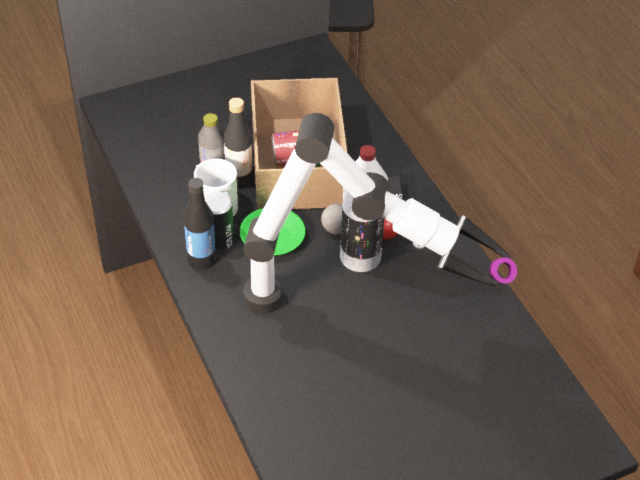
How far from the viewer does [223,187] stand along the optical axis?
252.5 cm

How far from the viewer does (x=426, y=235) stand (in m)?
2.207

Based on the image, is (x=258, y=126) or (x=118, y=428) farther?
(x=118, y=428)

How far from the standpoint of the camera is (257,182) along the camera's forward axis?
2562mm

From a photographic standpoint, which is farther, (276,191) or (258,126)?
(258,126)

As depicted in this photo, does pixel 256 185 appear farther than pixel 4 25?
No

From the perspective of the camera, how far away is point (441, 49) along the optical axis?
4.050m

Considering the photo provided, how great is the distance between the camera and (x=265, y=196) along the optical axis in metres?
2.595

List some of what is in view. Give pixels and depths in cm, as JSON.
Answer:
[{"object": "ball", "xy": [332, 218], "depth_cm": 253.5}]

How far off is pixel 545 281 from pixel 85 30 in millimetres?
1461

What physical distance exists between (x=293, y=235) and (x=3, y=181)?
1.363 m

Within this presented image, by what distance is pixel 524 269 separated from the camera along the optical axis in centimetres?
338.5

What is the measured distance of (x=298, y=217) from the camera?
8.478ft

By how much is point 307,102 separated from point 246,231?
1.326 feet

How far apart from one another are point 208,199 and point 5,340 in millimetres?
993

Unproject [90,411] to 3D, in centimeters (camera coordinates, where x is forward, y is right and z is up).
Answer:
(302.8, -58.6, -43.8)

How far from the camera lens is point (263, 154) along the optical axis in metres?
2.742

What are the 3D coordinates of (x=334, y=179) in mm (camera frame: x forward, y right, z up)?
(2573, 31, 131)
